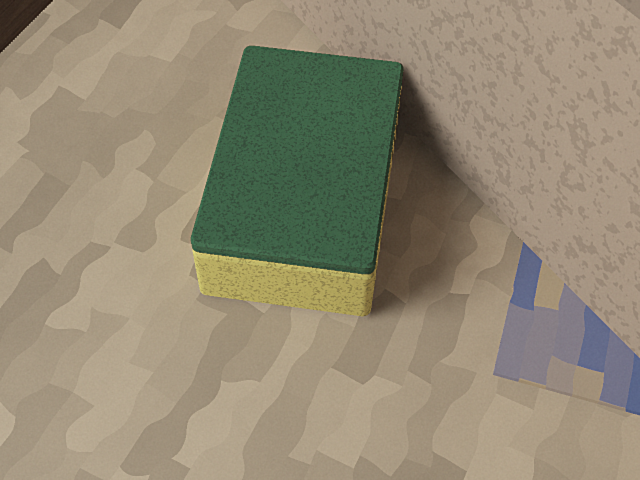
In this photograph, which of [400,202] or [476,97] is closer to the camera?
[476,97]

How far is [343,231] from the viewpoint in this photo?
0.318 metres

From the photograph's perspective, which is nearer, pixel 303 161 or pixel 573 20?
pixel 573 20

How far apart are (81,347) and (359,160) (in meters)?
0.118

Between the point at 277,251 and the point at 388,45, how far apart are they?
106 mm

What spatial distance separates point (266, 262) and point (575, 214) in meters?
0.106

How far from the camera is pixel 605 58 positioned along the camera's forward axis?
0.886ft

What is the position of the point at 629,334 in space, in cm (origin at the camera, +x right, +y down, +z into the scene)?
(10.7, 3.3, 32.7)

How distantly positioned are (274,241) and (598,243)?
109 millimetres

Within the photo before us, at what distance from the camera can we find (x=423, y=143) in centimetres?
38.6

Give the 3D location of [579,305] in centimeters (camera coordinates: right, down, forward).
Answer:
(9.4, 2.4, 34.0)

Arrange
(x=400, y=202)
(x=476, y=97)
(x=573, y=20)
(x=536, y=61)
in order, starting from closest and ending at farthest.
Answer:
(x=573, y=20)
(x=536, y=61)
(x=476, y=97)
(x=400, y=202)

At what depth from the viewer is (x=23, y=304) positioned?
341mm

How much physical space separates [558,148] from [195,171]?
5.71 inches

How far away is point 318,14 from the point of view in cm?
40.8

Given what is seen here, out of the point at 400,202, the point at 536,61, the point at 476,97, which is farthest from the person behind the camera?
the point at 400,202

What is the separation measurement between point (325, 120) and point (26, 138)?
0.422 ft

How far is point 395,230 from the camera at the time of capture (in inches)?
14.22

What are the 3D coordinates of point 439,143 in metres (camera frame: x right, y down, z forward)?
(0.047, -0.038, 0.374)

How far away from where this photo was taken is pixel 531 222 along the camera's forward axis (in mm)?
345

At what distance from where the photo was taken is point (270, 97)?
13.91 inches

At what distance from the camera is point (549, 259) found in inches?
13.65

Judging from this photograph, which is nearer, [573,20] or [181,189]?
[573,20]
